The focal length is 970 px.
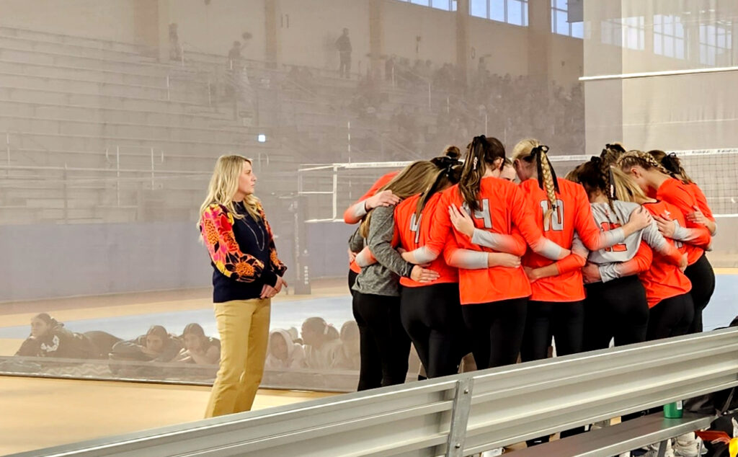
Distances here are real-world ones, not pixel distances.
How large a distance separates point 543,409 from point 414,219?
1528 mm

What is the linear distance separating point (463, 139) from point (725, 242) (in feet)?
6.83

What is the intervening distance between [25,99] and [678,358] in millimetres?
6638

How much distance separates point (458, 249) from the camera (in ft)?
13.4

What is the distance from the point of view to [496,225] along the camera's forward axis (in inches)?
159

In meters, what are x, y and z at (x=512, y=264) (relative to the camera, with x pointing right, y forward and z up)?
(0.60, 4.06, -0.15)

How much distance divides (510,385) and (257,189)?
16.6 ft

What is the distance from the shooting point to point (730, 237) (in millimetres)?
7188

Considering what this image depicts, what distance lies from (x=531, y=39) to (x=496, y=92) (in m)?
0.56

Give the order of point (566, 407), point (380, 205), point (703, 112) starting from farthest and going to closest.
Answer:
1. point (703, 112)
2. point (380, 205)
3. point (566, 407)

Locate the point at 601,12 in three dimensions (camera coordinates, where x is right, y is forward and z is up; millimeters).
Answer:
(1826, 7648, 1696)

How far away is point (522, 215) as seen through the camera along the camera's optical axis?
405 cm

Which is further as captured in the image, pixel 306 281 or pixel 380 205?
pixel 306 281

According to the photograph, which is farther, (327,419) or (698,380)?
(698,380)

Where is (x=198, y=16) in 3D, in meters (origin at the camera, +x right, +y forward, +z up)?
(-1.40, 8.02, 1.75)

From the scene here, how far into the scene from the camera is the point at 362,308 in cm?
452

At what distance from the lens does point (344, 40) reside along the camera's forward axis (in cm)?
761

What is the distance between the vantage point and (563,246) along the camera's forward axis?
4.24 meters

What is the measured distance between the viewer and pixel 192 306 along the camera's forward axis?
7.85 meters

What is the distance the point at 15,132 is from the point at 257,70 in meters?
2.35

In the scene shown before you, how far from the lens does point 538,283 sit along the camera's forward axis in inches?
168

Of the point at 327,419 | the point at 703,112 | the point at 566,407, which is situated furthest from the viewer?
the point at 703,112

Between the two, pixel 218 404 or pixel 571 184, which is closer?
pixel 571 184
